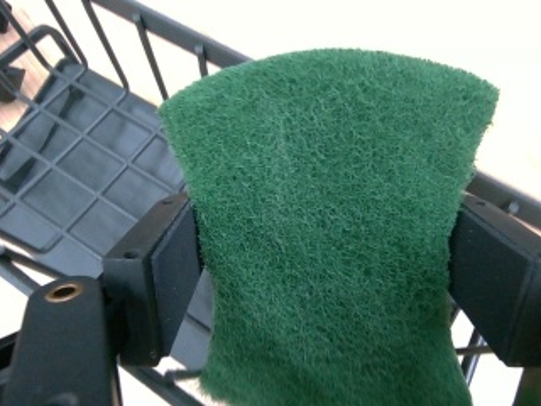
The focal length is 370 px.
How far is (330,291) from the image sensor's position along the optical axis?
0.080 metres

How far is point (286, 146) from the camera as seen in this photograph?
0.075 meters

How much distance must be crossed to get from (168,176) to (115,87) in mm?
58

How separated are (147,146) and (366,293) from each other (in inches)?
5.39

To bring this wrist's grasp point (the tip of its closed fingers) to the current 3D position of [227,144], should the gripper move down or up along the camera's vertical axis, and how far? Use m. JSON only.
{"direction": "up", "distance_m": 0.019}

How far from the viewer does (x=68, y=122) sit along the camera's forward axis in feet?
0.618

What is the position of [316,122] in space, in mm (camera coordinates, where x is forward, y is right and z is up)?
(73, 9, 16)

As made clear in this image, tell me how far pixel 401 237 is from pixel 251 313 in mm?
37

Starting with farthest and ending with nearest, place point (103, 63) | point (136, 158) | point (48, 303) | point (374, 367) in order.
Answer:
1. point (103, 63)
2. point (136, 158)
3. point (374, 367)
4. point (48, 303)

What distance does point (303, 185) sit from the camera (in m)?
0.076

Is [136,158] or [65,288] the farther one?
[136,158]

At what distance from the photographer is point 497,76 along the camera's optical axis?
0.819 ft

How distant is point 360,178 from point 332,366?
43 mm

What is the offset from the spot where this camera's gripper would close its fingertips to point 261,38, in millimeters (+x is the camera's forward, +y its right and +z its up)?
(147, -21, 123)

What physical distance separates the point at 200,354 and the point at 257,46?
0.200 m

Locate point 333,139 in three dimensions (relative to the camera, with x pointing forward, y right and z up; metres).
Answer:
(0.073, 0.013, 0.013)

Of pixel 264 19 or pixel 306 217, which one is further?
pixel 264 19

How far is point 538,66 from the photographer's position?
0.834 feet

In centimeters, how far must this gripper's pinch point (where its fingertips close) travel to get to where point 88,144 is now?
12.8

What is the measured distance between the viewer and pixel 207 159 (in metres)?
0.079

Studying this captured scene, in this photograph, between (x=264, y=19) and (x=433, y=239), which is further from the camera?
(x=264, y=19)

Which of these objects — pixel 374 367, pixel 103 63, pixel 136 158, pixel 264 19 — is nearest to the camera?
pixel 374 367

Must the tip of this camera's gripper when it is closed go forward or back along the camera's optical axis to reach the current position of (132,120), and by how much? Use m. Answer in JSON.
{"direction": "forward", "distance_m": 0.069}

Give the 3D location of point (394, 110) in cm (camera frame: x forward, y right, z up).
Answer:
(7.1, 2.5, 1.8)

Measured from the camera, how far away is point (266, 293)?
0.082m

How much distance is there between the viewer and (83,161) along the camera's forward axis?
180 millimetres

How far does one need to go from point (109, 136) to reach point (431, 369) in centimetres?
16.9
